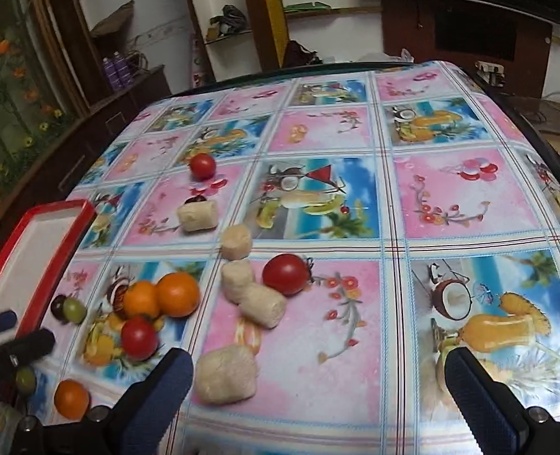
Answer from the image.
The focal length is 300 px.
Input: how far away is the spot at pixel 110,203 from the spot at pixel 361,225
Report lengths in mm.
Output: 353
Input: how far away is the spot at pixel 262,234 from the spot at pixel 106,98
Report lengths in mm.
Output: 1569
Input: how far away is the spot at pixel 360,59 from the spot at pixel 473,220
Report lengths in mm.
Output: 1503
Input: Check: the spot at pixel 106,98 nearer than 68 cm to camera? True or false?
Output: False.
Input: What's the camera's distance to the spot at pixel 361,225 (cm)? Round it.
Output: 25
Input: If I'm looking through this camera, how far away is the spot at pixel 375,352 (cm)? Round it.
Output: 17
